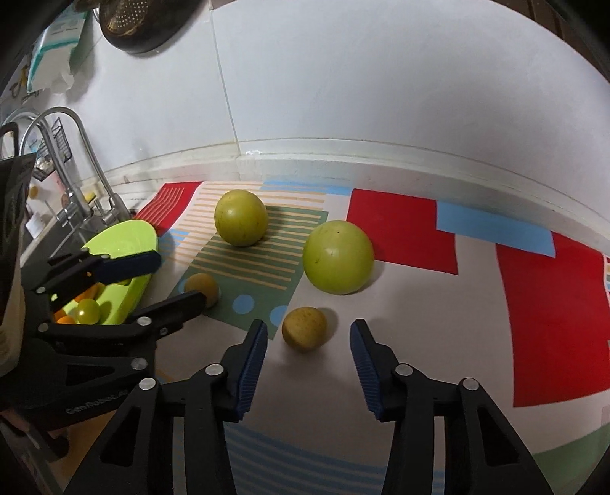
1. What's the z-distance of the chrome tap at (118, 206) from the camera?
0.285m.
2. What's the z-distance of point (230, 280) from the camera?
0.183m.
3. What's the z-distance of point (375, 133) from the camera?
0.201m.
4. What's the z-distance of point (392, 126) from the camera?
0.190m.
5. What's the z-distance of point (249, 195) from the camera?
0.189m.
